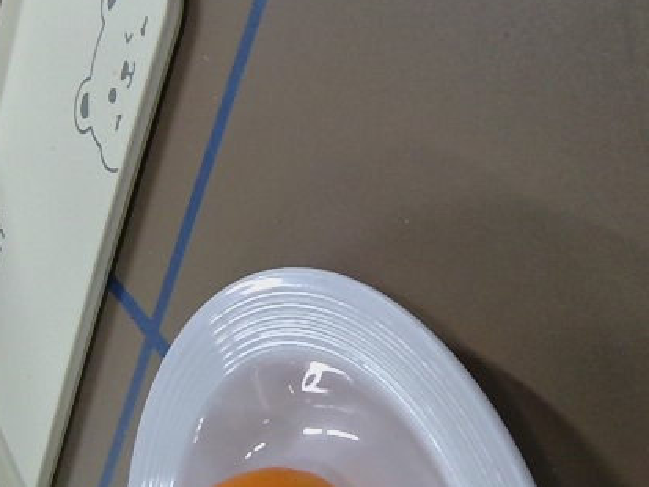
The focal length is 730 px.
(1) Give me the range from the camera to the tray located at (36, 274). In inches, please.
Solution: Roughly 20.0 in from the viewpoint.
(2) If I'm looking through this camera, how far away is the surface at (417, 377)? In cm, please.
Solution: I'd estimate 21.6 cm.
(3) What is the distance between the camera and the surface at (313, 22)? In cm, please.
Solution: It's roughly 30.1 cm from the lens.
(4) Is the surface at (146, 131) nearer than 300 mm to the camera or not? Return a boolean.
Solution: False
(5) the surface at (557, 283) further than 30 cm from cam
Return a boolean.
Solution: False
